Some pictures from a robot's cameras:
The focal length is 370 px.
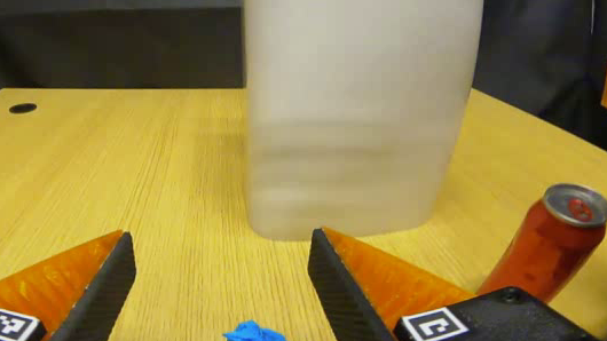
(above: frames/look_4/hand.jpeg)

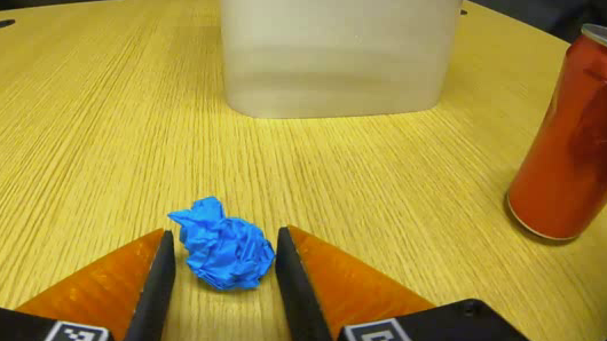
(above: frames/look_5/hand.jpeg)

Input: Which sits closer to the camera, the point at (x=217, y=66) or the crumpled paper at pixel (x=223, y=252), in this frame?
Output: the crumpled paper at pixel (x=223, y=252)
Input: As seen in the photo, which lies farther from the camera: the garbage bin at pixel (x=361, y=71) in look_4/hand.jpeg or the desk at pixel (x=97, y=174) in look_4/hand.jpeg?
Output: the desk
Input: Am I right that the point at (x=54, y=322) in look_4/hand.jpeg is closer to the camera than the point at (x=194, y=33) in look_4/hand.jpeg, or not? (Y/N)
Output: Y
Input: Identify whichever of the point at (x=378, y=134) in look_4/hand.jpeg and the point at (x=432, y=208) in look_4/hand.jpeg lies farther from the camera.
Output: the point at (x=432, y=208) in look_4/hand.jpeg
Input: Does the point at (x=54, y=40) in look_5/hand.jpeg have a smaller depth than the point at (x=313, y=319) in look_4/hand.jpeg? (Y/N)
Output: N
